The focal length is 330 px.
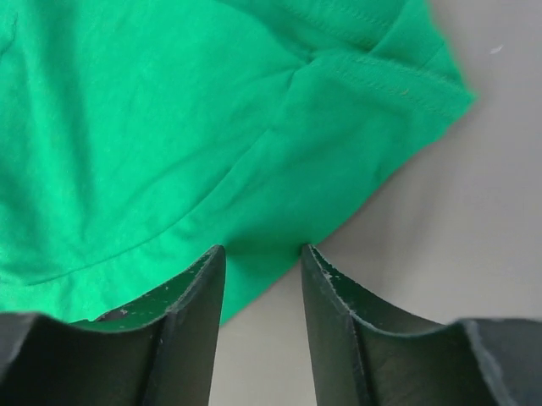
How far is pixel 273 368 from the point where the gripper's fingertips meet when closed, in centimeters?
6.7

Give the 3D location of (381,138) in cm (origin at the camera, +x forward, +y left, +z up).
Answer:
(13.2, -4.4, 2.7)

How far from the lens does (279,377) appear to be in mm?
170

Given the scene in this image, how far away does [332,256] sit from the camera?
0.152 m

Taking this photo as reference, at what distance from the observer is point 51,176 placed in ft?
0.590

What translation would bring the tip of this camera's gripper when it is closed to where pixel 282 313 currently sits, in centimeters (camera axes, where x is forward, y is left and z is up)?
(1.4, -0.9, -3.3)

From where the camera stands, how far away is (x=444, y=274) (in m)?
0.141

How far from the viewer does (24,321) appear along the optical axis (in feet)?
0.108

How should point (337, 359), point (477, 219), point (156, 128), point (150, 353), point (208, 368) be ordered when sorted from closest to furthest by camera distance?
point (150, 353), point (337, 359), point (208, 368), point (477, 219), point (156, 128)

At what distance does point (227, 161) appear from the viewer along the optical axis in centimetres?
14.8

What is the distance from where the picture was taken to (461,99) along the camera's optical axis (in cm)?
12.5

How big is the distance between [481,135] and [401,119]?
0.032m

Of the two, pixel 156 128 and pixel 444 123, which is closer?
pixel 444 123

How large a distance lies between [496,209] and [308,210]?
0.075 meters

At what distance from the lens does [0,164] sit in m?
0.186

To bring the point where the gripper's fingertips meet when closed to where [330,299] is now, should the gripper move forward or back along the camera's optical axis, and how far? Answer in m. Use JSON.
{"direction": "back", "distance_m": 0.064}

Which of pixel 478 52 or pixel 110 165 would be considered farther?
pixel 110 165

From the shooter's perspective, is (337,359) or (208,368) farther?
(208,368)

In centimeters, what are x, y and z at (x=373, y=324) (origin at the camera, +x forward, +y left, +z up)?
(6.6, -2.0, -2.4)

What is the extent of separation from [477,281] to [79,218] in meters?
0.197

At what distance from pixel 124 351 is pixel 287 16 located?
5.37 inches

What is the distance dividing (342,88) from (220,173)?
6.3cm

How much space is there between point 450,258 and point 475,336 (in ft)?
0.394

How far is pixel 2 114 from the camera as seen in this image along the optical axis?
18.1 centimetres

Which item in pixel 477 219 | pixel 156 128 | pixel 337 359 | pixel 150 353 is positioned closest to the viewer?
pixel 150 353

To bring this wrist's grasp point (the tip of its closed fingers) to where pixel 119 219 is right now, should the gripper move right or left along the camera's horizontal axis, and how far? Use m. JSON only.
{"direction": "left", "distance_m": 0.076}

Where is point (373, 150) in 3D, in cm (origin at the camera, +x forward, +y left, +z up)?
(13.4, -4.1, 2.2)
